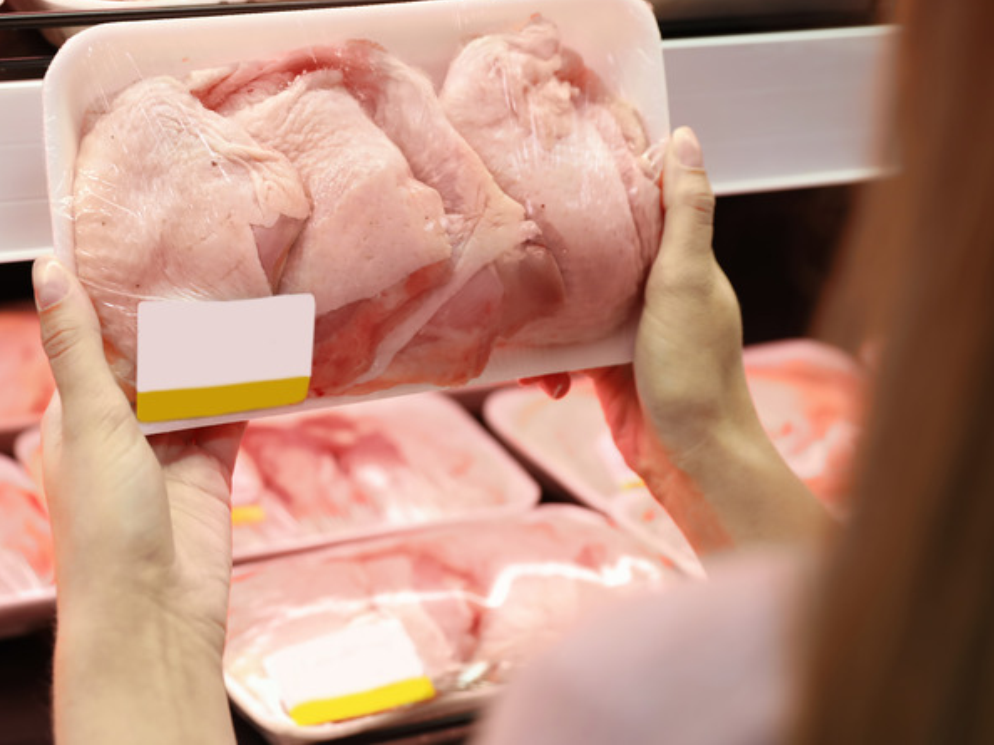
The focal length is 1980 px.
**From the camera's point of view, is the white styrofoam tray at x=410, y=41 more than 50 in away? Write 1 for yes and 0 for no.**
0

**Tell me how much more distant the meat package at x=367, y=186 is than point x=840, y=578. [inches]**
10.4 in

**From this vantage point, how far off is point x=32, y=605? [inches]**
39.6 in

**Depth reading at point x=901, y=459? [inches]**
18.3 in

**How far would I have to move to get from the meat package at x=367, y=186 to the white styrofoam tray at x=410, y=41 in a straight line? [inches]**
3.0 in

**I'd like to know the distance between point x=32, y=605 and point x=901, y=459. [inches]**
24.5 in

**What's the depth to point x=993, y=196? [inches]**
17.8 in

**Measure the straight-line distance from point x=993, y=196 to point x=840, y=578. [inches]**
3.8 in

